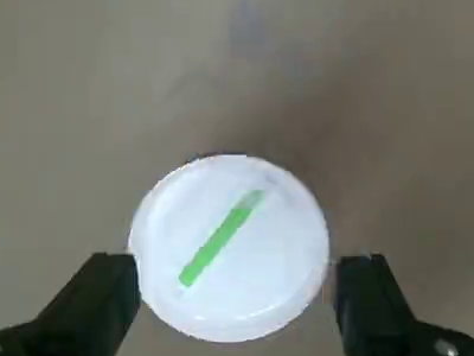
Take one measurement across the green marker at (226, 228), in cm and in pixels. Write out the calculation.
Real size ≈ 11.6 cm
Edge pixels: (182, 284), (258, 190)
Size in pixels = √((258 - 182)² + (284 - 190)²) = 121 px
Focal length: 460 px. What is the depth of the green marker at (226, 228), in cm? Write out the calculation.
Distance from the camera = focal length · real size / size in pixels = 460 · 11.6 / 121 = 44.1 cm
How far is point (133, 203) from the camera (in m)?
0.433
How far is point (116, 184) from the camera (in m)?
0.430
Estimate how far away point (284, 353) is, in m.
0.460
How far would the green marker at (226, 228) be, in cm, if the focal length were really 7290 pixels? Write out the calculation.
Distance from the camera = focal length · real size / size in pixels = 7290 · 11.6 / 121 = 698.9 cm
